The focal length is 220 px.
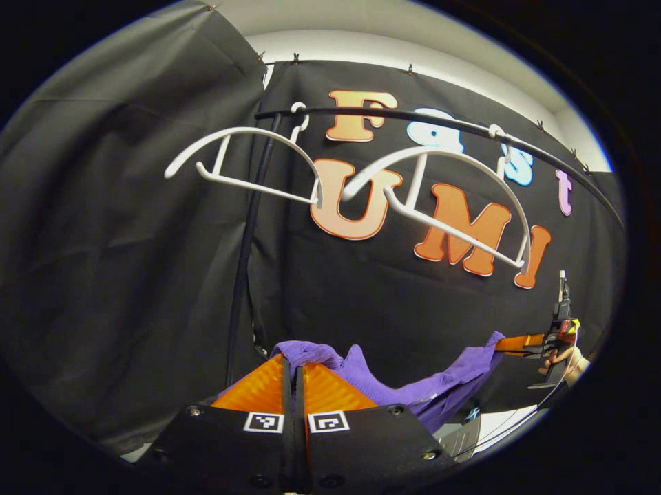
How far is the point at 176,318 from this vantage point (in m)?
0.56

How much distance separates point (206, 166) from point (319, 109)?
1.456ft

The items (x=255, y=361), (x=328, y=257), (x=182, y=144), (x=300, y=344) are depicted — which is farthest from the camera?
(x=255, y=361)

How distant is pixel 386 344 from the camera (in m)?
0.86

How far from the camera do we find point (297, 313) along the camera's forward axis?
0.95 m

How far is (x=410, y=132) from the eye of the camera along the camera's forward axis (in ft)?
2.15

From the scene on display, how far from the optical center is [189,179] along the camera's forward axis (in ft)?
1.61

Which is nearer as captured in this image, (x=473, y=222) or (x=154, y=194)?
(x=154, y=194)

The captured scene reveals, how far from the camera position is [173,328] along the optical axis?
1.806 ft

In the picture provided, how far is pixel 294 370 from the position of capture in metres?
0.11

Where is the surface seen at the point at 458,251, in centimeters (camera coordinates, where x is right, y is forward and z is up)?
(47.9, 72.2, -1.6)

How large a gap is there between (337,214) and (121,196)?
69.6 centimetres

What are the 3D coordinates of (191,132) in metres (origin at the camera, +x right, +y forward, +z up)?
(-0.361, 0.431, 0.366)

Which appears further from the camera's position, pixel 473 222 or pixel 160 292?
pixel 473 222

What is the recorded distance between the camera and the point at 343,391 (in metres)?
0.09

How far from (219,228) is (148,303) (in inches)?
14.85

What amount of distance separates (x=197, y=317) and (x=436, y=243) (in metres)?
0.93
